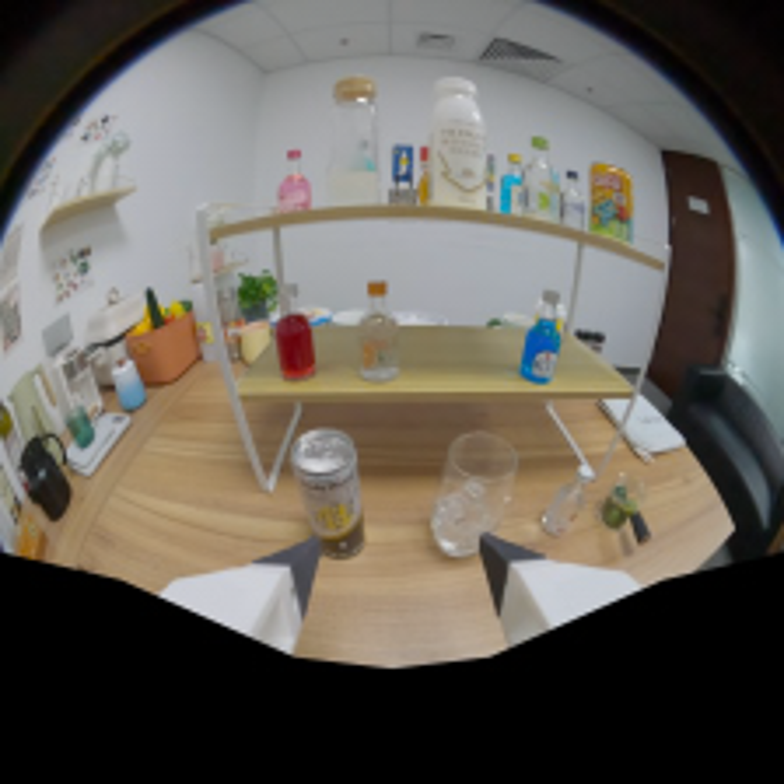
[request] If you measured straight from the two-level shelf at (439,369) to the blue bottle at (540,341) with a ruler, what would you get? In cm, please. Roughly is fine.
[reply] 11 cm
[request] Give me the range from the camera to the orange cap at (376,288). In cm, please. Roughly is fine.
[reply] 27 cm
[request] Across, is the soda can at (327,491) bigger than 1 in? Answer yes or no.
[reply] Yes
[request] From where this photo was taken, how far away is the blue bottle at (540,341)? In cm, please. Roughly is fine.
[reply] 28 cm
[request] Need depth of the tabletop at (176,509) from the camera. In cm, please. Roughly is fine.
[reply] 33 cm
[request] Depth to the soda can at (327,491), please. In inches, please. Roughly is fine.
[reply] 9 in
